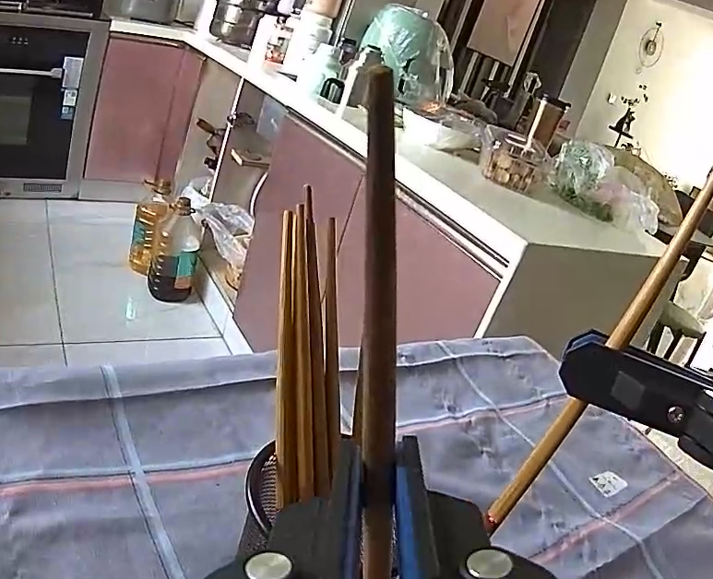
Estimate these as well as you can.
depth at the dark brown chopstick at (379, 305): 0.1 m
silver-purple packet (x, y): silver-purple packet not visible
